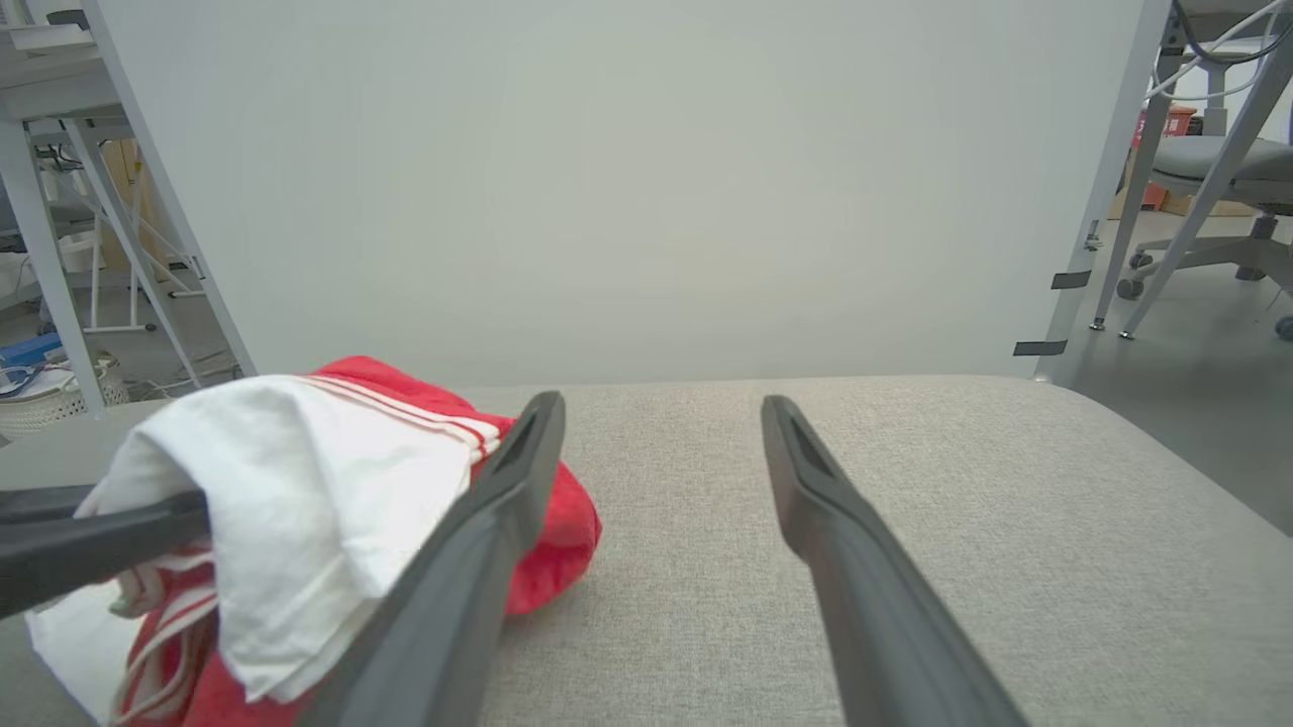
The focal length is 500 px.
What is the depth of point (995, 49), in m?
0.492
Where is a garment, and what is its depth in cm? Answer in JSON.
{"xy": [332, 474], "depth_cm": 15.3}
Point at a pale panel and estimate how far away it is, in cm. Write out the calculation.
Pixel: (607, 201)
Edge pixels: (176, 192), (1090, 192)
Size in the image = 1090 − 176 = 914 px
True size ≈ 115.4 cm
Distance = focal length × true size / size in the image = 500 × 115.4 / 914 = 63.1 cm
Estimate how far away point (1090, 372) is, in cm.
120.3
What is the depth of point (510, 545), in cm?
7.9
